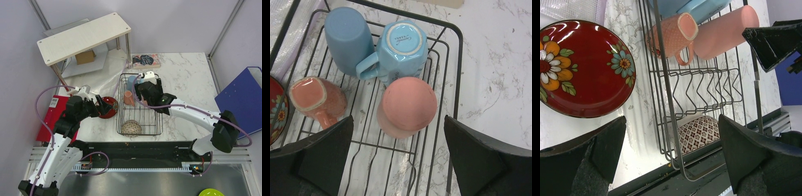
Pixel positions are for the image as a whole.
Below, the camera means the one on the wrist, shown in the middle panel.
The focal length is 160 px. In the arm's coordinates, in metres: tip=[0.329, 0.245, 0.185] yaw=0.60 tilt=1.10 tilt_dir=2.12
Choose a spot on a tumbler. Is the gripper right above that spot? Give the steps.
Tumbler: pixel (409, 104)
Where the gripper would land: (396, 122)
Offset right in the image ~ 0.013 m
Offset up in the image ~ 0.019 m
Image right, in the arm's axes = (cos(yaw), sin(yaw)) = (cos(0.60), sin(0.60)) = (0.825, 0.565)
Image up, in the arm's axes = (-sin(yaw), cos(yaw)) = (-0.565, 0.825)
Move = offset right * image right + offset up * image up = 0.013 * (0.825, 0.565) + 0.019 * (-0.565, 0.825) = (0.000, 0.023) m
Target = tip + move = (0.329, 0.245) + (0.000, 0.023) = (0.329, 0.268) m
Length of the move = sqrt(0.000**2 + 0.023**2) = 0.023 m
Lined up (within 0.02 m)? 0.023 >= 0.02, so no
